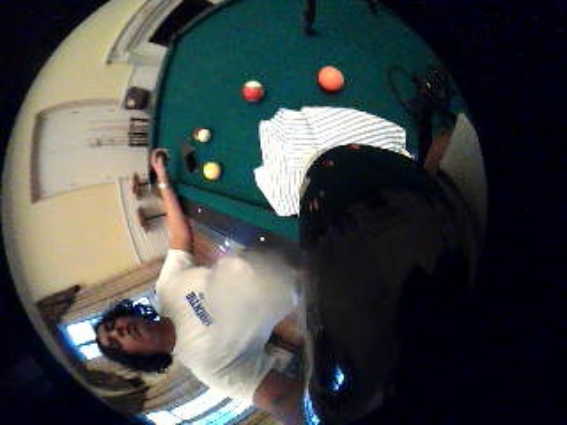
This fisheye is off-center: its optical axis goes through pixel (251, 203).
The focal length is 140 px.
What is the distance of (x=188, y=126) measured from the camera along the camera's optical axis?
548mm

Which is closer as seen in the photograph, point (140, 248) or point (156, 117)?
point (156, 117)

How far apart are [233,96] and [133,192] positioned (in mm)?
2336

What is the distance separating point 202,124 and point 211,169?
0.23m

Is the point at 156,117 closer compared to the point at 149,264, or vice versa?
the point at 156,117

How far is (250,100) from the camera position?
325 mm

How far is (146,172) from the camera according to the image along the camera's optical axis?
2118 millimetres

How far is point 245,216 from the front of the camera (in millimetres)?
397

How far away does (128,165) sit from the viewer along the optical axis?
186.3cm

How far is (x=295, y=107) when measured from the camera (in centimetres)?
29.9

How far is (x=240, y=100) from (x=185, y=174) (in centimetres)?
41.3

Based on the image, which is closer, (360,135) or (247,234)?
(360,135)

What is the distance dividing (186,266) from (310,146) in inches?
24.98

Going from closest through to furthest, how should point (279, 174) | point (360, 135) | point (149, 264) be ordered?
1. point (360, 135)
2. point (279, 174)
3. point (149, 264)

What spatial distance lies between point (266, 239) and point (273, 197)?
0.14 metres

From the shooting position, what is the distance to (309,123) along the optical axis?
24.9 centimetres

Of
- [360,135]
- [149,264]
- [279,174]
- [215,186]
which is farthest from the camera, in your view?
[149,264]

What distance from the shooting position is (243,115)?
0.39m

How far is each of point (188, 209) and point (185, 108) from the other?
503mm

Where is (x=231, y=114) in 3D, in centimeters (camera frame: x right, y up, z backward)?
(-6.9, 30.2, -41.1)

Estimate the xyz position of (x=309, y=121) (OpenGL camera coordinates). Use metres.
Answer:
(0.120, 0.172, -0.248)

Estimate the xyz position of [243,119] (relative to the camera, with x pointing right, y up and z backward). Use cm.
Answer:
(-2.5, 26.3, -38.9)

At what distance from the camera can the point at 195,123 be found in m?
0.52
